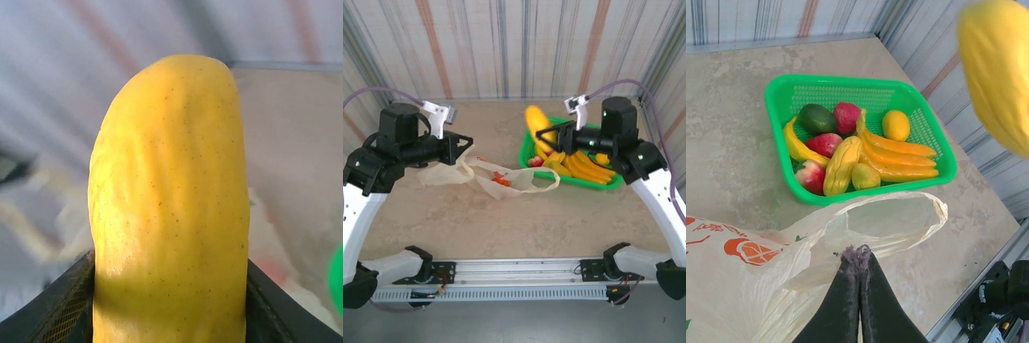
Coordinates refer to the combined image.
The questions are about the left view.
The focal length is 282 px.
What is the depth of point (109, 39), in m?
0.731
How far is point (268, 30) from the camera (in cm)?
69.6
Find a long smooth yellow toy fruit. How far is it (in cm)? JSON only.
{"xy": [169, 207], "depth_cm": 7.6}
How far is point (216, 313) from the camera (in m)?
0.077
